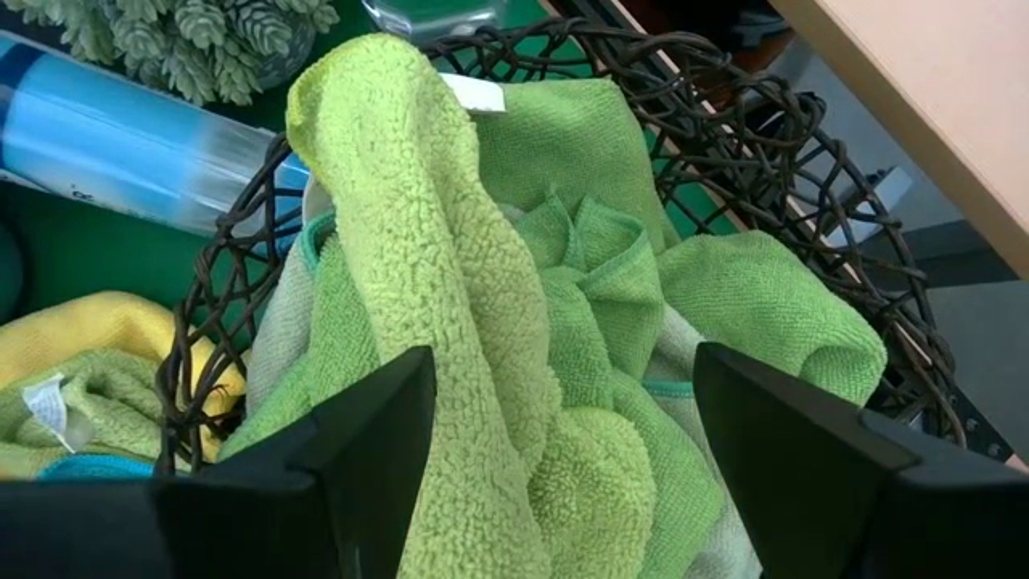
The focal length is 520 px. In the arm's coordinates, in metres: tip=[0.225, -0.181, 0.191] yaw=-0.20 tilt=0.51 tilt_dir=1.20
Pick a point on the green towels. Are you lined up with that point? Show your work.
Green towels: at (531, 324)
Where the gripper would land: (537, 374)
Offset right in the picture ≈ -0.003 m
Offset up in the picture ≈ 0.014 m
Picture right, in the arm's axes = (cos(yaw), sin(yaw)) = (cos(-0.20), sin(-0.20)) = (0.980, -0.199)
Picture up, in the arm's axes = (-sin(yaw), cos(yaw)) = (0.199, 0.980)
Move = offset right × picture right + offset up × picture up = -0.003 × (0.980, -0.199) + 0.014 × (0.199, 0.980) = (0.000, 0.014) m
Target = tip + move = (0.225, -0.181) + (0.000, 0.014) = (0.225, -0.167) m
Length of the move = √(0.000² + 0.014²) = 0.014 m
Lined up (within 0.02 m)? 0.014 < 0.02, so yes
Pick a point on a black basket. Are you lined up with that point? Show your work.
Black basket: at (756, 179)
Where the gripper would land: (537, 374)
Offset right in the picture ≈ 0.130 m
Offset up in the picture ≈ 0.098 m
Picture right, in the arm's axes = (cos(yaw), sin(yaw)) = (cos(-0.20), sin(-0.20)) = (0.980, -0.199)
Picture up, in the arm's axes = (-sin(yaw), cos(yaw)) = (0.199, 0.980)
Move = offset right × picture right + offset up × picture up = 0.130 × (0.980, -0.199) + 0.098 × (0.199, 0.980) = (0.147, 0.070) m
Target = tip + move = (0.225, -0.181) + (0.147, 0.070) = (0.372, -0.111) m
Length of the move = √(0.147² + 0.070²) = 0.163 m
Lined up (within 0.02 m)? 0.163 ≥ 0.02, so no
